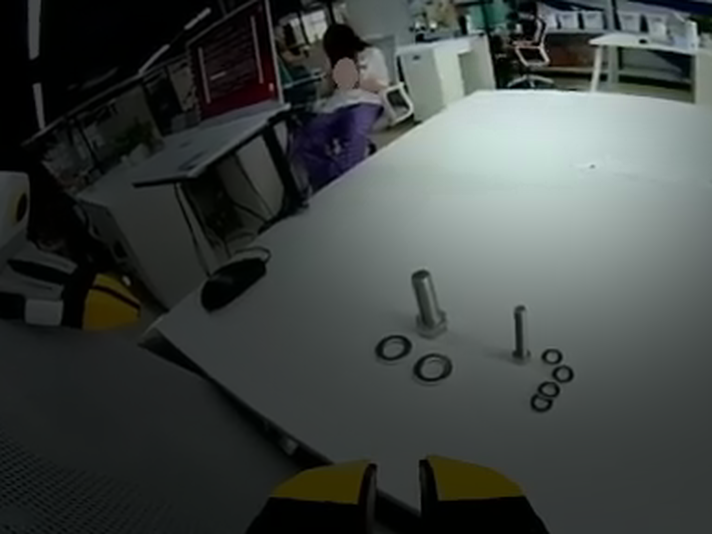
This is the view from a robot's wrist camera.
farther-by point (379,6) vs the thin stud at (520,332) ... 431.5 cm
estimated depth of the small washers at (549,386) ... 28.5 cm
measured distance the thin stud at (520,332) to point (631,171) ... 43.8 cm
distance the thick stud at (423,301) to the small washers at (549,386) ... 13.7 cm
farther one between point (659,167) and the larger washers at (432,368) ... Point (659,167)
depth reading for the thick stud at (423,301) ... 35.4 cm
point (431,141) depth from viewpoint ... 85.7 cm
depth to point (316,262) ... 56.1 cm
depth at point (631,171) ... 51.4 cm
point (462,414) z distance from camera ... 29.3 cm
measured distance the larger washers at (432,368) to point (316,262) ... 27.0 cm
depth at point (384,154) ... 86.3 cm
